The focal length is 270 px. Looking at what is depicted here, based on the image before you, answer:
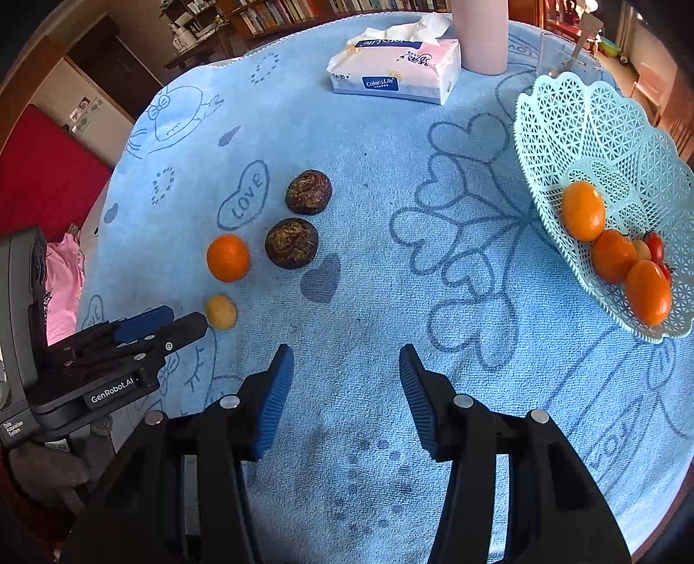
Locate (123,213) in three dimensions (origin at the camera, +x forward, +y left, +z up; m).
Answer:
(0.286, 0.327, 0.105)

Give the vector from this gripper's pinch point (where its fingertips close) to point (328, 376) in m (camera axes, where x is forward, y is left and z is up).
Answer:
(0.043, 0.011, -0.025)

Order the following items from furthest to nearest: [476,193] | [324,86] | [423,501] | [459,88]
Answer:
[324,86] → [459,88] → [476,193] → [423,501]

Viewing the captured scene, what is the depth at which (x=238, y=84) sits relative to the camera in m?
0.332

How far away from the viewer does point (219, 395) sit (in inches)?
7.54

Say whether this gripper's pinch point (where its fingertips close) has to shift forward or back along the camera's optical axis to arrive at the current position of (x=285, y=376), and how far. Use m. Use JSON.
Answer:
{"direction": "back", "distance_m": 0.024}

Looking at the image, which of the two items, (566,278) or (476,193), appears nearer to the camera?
(566,278)

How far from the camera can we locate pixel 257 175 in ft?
0.809

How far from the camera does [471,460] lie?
0.051m

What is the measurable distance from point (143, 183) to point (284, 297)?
325mm

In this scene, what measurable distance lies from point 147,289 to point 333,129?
0.917ft

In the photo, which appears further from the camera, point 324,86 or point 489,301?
point 324,86

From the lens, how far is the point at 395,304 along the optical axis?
6.77 inches

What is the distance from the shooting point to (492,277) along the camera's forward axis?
0.155 m

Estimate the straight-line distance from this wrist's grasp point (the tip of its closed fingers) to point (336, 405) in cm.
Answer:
5.6

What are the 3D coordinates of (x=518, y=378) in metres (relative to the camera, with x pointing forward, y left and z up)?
(0.133, -0.109, -0.058)

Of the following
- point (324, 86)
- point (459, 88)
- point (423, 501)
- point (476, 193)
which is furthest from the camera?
point (324, 86)

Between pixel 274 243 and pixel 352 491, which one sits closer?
pixel 352 491

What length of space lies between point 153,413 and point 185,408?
17.3 centimetres

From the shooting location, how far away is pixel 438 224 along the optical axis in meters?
0.176

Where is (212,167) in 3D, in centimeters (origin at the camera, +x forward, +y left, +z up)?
(27.7, 16.2, 14.4)

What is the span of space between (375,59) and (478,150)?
13.5 cm

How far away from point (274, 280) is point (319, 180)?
87mm

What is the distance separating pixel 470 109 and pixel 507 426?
251 millimetres

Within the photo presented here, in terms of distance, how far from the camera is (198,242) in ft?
0.813

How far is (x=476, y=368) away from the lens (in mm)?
143

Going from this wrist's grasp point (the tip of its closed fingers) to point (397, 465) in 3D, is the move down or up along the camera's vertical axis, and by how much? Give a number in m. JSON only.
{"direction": "down", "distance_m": 0.080}
